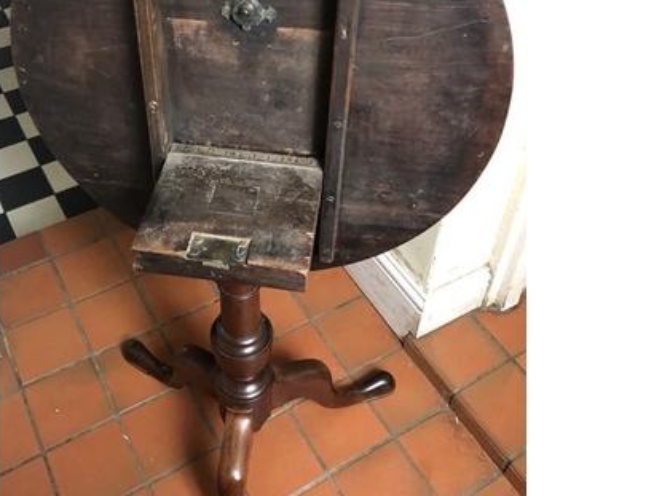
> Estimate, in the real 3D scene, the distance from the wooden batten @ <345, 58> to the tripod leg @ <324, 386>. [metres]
0.79
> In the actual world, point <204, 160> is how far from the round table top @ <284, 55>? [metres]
0.22
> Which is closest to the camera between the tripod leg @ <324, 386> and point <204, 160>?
point <204, 160>
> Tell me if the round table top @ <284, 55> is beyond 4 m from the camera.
no
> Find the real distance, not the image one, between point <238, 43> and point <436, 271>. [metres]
0.76
